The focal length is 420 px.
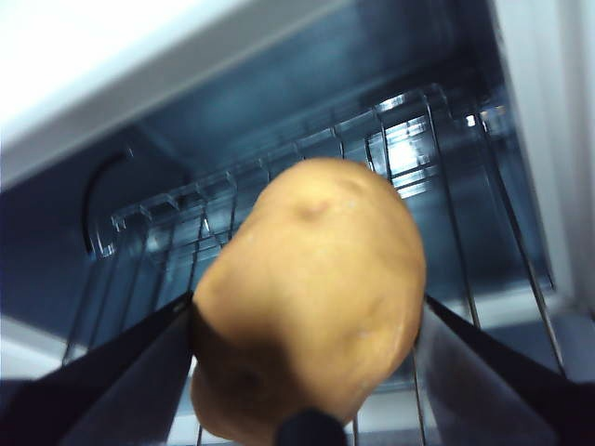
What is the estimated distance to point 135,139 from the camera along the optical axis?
34.0 centimetres

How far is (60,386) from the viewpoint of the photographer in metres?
0.067

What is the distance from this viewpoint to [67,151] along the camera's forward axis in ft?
0.308

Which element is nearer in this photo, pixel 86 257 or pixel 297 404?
pixel 297 404

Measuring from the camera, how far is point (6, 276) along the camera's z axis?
9.51 inches

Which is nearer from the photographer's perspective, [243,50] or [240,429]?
[243,50]

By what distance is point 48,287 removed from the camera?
0.866ft

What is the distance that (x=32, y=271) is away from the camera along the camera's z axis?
0.257m

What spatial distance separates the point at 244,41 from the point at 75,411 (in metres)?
0.069

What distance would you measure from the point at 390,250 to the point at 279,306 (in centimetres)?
3.1

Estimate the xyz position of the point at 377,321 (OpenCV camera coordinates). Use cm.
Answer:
(1.7, 2.4, 9.9)

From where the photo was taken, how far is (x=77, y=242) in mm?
291

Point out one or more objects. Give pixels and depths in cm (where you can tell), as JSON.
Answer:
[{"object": "potato", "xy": [311, 301], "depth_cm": 9.5}, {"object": "wire rack", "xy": [446, 186]}]

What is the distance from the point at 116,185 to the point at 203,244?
0.080 m

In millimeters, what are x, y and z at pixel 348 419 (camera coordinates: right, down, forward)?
(10, 47, 100)

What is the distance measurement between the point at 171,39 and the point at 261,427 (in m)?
0.086

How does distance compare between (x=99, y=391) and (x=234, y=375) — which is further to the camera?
(x=234, y=375)

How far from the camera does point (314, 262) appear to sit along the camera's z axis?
9.7 cm
